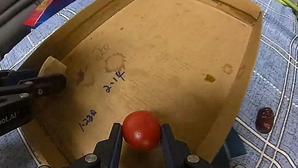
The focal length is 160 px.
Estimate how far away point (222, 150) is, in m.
0.122
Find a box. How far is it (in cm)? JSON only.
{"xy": [168, 51], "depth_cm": 17.9}
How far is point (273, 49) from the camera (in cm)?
17.1
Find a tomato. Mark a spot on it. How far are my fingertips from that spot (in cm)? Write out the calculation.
Where the fingertips would meet: pixel (141, 130), depth: about 12.9 cm
Tomato: pixel (141, 134), depth: about 10.7 cm
Ahead = object depth - fingertip depth = 10.7 - 12.9 = -2.2 cm
Right of the fingertips: about 0.0 cm
Down from the fingertips: about -0.3 cm
Total distance = sqrt(ahead^2 + right^2 + down^2) = sqrt((-2.2)^2 + 0.0^2 + (-0.3)^2) = 2.2 cm
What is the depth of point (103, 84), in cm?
16.5
